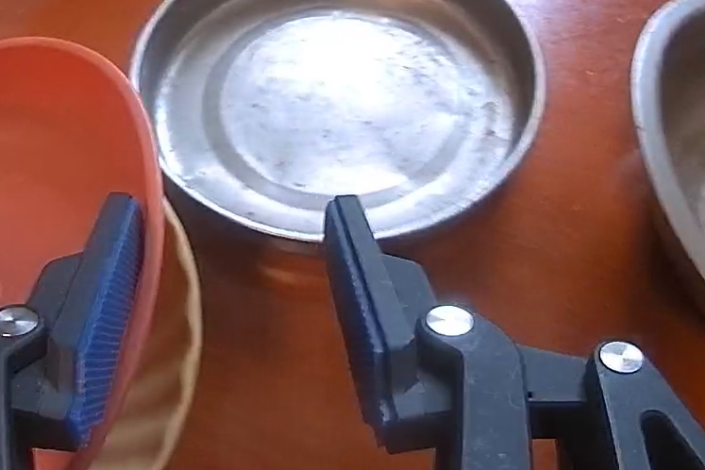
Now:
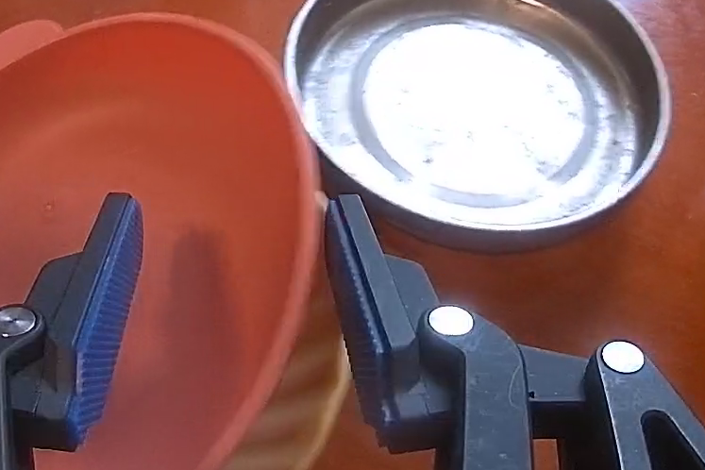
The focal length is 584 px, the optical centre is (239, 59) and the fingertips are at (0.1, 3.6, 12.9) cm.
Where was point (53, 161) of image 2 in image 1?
out of view
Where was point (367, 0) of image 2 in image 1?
out of view
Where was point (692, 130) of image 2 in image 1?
[584, 113]
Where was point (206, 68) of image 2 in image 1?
[73, 86]
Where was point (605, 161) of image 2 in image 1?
[476, 154]
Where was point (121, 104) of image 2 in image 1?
[3, 127]
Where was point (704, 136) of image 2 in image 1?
[598, 118]
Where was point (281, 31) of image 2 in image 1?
[132, 41]
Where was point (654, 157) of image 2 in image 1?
[524, 148]
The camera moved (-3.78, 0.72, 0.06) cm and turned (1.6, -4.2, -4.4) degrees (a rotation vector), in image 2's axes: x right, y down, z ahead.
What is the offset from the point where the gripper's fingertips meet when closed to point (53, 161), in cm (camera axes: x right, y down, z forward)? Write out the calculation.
Same point in image 1: out of view, so can't triangulate
Estimated depth ~ 17.4 cm
Right of the camera ~ -5.8 cm
Down from the camera ~ 3.2 cm
From the fingertips = (right, down, depth) - fingertips = (-5.8, 3.2, 17.4) - (0.1, 3.6, 12.9) = (-5.9, -0.4, 4.5) cm
Between the fingers? no
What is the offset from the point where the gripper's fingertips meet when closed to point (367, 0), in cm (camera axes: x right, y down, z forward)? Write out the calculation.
Same point in image 1: out of view, so can't triangulate
Estimated depth ~ 23.6 cm
Right of the camera = (x - centre x) * depth / focal length = (367 - 239) * 23.6 / 584 = 5.2 cm
Down from the camera = (y - centre y) * depth / focal length = (0 - 59) * 23.6 / 584 = -2.4 cm
From the fingertips = (right, down, depth) - fingertips = (5.2, -2.4, 23.6) - (0.1, 3.6, 12.9) = (5.1, -6.0, 10.7) cm
Between the fingers? no
